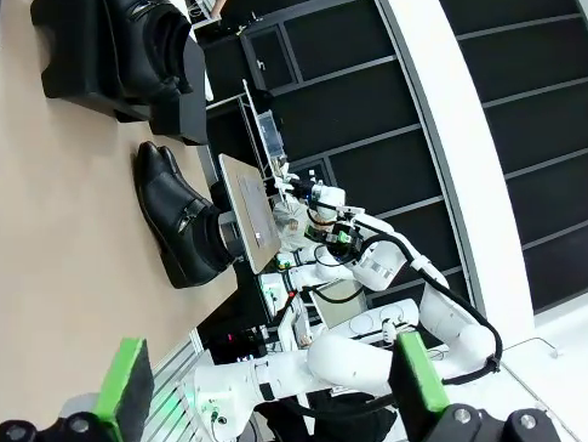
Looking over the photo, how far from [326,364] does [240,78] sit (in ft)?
16.138

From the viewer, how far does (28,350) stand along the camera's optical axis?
0.346 m

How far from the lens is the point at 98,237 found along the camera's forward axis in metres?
0.548

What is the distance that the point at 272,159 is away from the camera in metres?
5.168

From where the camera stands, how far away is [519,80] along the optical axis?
4486mm

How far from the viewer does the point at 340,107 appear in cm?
511.7

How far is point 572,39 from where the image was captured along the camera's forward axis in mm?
4381

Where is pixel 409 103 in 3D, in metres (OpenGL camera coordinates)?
(1.372, 1.382, -4.970)

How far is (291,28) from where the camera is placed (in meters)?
5.157

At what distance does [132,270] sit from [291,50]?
16.547 feet

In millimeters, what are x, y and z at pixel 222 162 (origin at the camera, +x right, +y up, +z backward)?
(-350, 289, -2125)

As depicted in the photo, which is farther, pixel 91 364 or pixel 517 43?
pixel 517 43

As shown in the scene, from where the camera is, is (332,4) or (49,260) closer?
(49,260)

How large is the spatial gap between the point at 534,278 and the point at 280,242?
3.255 meters

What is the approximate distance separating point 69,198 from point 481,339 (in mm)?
870

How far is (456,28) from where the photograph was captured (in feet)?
14.932

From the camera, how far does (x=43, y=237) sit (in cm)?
42.2

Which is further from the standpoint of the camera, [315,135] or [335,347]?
[315,135]

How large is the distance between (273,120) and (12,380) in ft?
16.679

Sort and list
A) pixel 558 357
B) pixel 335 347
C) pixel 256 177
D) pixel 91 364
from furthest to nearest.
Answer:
pixel 558 357
pixel 256 177
pixel 335 347
pixel 91 364

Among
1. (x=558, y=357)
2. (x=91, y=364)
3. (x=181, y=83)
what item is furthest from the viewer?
(x=558, y=357)

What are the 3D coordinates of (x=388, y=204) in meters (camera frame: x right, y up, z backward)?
(1.108, 0.191, -5.062)

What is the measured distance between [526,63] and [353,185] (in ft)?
8.515
